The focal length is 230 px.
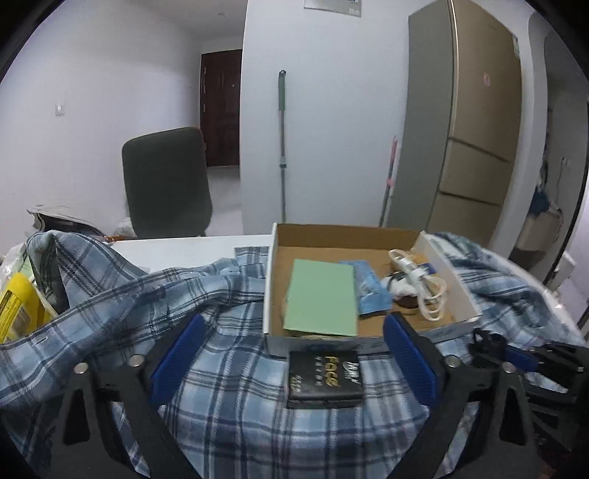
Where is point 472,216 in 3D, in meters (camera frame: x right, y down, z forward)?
(0.911, -0.164, 0.883)

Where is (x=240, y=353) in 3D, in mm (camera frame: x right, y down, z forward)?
(-50, 99, 192)

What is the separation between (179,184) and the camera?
83.1 cm

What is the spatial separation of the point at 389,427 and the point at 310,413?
0.230ft

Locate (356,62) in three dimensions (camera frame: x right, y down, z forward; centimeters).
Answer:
(35.0, -104.0, 90.7)

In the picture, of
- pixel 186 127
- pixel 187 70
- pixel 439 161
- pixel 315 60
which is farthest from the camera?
pixel 187 70

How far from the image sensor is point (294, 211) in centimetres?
141.5

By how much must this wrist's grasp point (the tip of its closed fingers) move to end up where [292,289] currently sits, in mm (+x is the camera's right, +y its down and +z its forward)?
(-2, 8, 104)

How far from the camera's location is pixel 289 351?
0.613 ft

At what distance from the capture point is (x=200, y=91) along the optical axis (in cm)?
294.8

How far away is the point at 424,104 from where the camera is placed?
0.837 m

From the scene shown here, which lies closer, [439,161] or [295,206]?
[439,161]

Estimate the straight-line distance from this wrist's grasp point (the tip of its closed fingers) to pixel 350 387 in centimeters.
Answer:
9.4

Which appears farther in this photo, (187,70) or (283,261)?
(187,70)

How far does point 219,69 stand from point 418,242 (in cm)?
405.9

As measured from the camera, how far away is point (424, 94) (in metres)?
0.814

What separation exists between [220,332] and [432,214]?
40.32 inches

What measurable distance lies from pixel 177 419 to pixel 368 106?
1.429 m

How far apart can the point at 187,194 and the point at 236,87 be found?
3158 millimetres

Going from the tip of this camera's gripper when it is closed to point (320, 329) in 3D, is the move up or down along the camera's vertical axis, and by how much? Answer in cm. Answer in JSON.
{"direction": "down", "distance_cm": 4.0}

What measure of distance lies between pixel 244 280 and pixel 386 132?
1.288 metres

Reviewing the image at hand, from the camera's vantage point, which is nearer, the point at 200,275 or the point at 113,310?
the point at 113,310

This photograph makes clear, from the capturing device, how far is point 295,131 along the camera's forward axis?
1146mm

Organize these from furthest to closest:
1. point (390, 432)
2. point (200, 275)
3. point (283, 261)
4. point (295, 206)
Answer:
point (295, 206)
point (283, 261)
point (200, 275)
point (390, 432)

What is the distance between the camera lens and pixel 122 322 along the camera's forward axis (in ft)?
0.483

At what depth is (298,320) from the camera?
20.6cm

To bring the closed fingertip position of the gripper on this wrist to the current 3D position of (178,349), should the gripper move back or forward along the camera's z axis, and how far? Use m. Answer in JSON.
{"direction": "back", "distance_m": 0.056}
